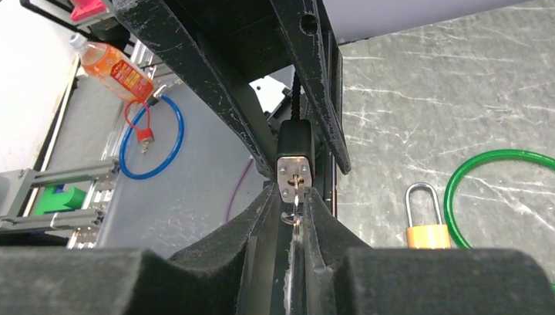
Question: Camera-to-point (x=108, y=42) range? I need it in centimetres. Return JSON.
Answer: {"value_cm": 140}

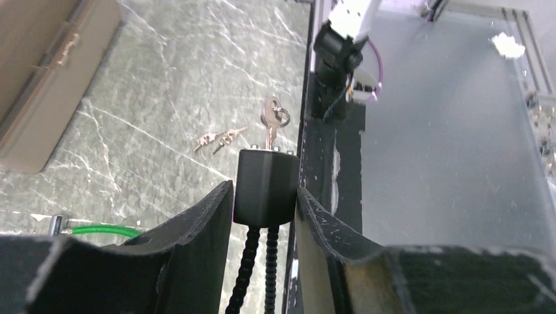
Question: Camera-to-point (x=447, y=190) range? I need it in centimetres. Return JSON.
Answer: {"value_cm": 54}

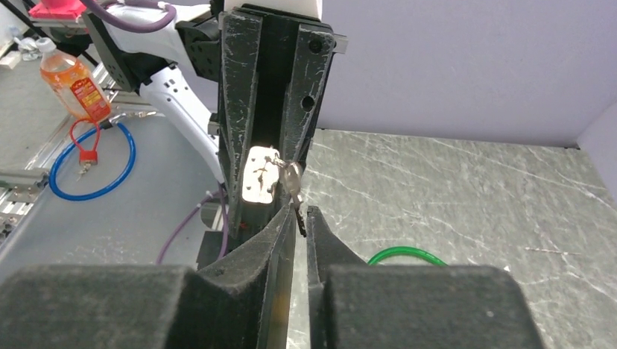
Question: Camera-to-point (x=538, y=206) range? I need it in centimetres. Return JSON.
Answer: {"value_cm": 67}

